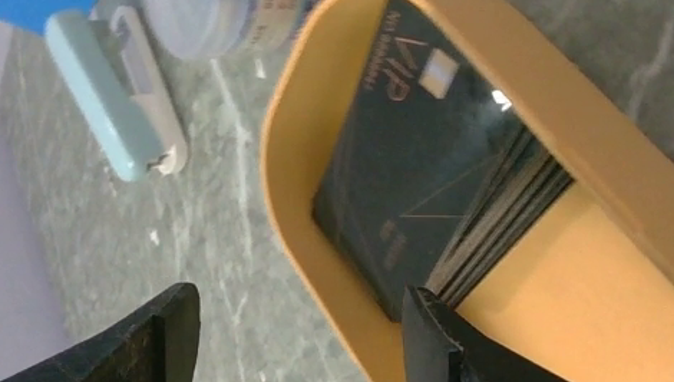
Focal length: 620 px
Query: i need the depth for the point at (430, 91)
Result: About 6.7 inches.
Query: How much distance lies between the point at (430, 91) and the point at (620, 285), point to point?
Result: About 2.9 inches.
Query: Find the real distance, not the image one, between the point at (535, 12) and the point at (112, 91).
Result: About 9.6 inches.
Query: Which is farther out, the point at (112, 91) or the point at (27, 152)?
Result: The point at (27, 152).
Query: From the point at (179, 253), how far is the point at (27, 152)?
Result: About 13.5 inches.
